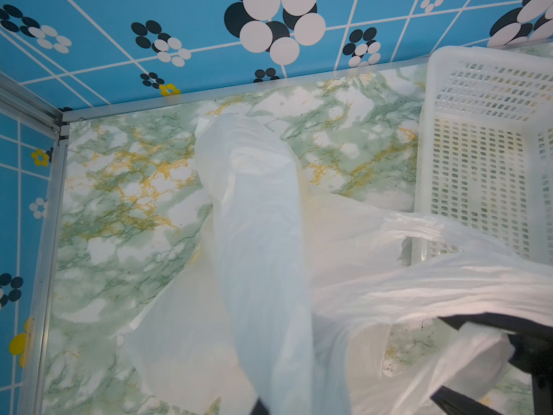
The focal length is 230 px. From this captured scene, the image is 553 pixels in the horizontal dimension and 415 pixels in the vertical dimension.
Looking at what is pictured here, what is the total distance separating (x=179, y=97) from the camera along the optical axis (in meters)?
0.468

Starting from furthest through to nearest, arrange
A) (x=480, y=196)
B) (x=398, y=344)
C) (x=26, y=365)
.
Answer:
(x=26, y=365) → (x=480, y=196) → (x=398, y=344)

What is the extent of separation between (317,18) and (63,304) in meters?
0.578

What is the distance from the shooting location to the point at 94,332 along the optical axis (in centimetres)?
38.2

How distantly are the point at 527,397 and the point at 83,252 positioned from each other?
2.230 ft

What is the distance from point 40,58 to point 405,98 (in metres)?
0.613

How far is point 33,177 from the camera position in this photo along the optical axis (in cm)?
46.7

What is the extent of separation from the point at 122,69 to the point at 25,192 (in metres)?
0.269

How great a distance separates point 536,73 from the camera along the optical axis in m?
0.297

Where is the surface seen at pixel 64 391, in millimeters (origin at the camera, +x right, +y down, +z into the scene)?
(-294, 238, 369)

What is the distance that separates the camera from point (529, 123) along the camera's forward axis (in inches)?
14.13

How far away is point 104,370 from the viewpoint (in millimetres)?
369

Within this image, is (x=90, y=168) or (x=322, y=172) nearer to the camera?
(x=322, y=172)

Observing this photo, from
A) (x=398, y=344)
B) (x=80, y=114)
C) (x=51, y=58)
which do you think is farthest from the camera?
(x=80, y=114)

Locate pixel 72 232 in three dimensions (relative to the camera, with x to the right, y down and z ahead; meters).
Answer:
(-0.334, 0.037, 0.417)

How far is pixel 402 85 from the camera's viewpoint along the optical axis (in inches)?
16.36

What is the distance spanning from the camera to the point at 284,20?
36.0 centimetres

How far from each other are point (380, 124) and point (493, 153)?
0.197 meters

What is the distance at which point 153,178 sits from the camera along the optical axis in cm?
42.3

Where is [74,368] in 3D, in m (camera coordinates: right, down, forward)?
(-0.287, 0.214, 0.374)

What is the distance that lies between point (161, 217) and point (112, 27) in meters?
0.274

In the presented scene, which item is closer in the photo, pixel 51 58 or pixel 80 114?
pixel 51 58

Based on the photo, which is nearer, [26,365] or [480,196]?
[480,196]
